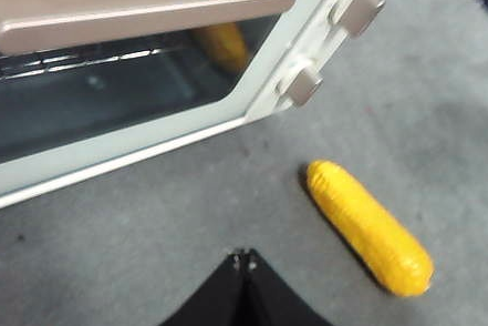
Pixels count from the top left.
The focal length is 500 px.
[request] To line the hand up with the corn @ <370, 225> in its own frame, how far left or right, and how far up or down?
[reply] Right by 9.9 centimetres / down by 11.5 centimetres.
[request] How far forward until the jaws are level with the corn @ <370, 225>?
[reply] 25.3 centimetres.
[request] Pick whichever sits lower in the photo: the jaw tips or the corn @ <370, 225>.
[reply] The jaw tips.
